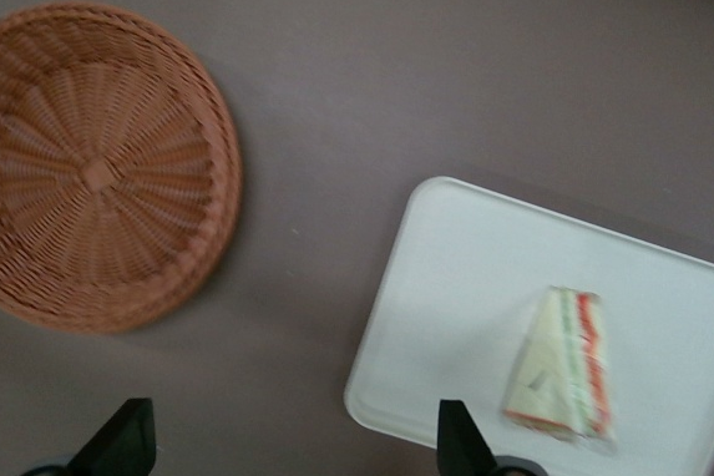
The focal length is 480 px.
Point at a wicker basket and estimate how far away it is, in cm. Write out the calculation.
Location: (82, 163)
Edges: (87, 4), (87, 332)
Size in the image = 332 − 4 = 328 px
Physical size ≈ 28.9 cm
Depth = focal length × physical size / size in the image = 480 × 28.9 / 328 = 42.3 cm
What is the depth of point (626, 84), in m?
0.463
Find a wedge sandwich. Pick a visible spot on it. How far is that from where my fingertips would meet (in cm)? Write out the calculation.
Where the fingertips would meet: at (300, 405), depth ≈ 16.3 cm
Wedge sandwich: at (561, 363), depth ≈ 47.9 cm
Forward = object depth − fingertip depth = 47.9 − 16.3 = 31.6 cm
Right of the fingertips ≈ 23.7 cm
Down from the fingertips ≈ 6.0 cm
Straight-line distance = √(forward² + right² + down²) = √(31.6² + 23.7² + 6.0²) = 40.0 cm
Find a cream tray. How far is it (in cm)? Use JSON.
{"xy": [457, 269], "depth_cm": 48.4}
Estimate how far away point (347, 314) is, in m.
0.493
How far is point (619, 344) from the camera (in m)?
0.488
